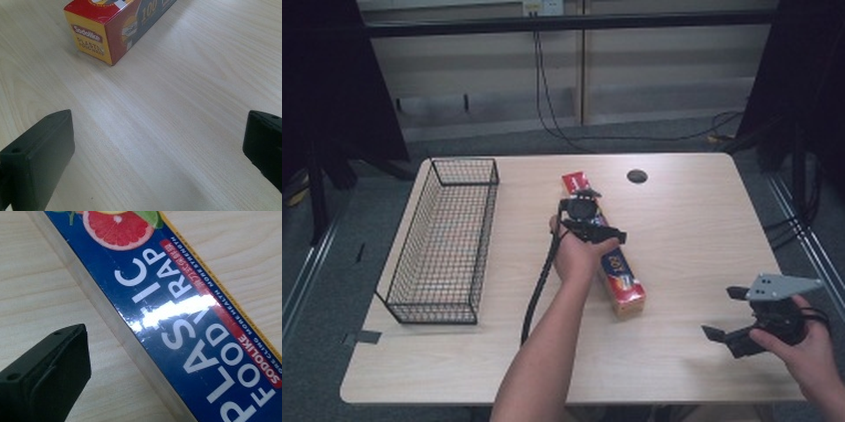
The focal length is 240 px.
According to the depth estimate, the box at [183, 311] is 104mm from the camera.
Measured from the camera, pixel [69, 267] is 155mm away.
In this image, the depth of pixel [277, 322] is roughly 166mm.
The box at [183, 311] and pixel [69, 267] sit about 85mm from each other.
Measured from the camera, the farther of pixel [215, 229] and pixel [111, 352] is pixel [215, 229].
